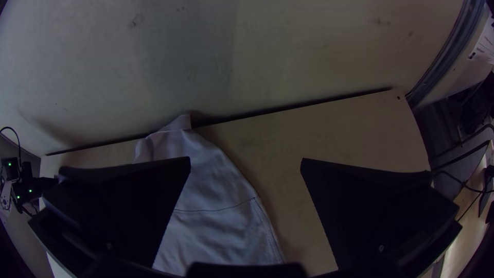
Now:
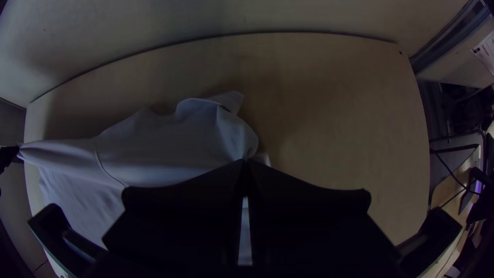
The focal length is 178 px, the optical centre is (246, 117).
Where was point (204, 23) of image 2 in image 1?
[207, 110]
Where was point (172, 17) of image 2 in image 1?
[175, 106]
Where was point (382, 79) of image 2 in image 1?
[380, 135]
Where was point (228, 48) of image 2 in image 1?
[231, 133]
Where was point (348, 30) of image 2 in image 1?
[344, 92]
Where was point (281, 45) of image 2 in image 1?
[280, 125]
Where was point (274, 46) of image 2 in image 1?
[274, 126]
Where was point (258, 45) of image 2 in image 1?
[259, 127]
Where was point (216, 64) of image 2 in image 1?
[222, 151]
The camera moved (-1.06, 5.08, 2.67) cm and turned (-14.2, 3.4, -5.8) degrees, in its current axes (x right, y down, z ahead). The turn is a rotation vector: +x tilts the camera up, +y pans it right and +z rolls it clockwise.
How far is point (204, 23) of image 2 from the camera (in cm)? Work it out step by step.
Match in image 1: (207, 110)
Lens distortion: too large to triangulate
Estimated depth ~ 22.0 cm
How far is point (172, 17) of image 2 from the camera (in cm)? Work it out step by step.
Match in image 1: (175, 106)
Lens distortion: too large to triangulate
Estimated depth ~ 19.7 cm
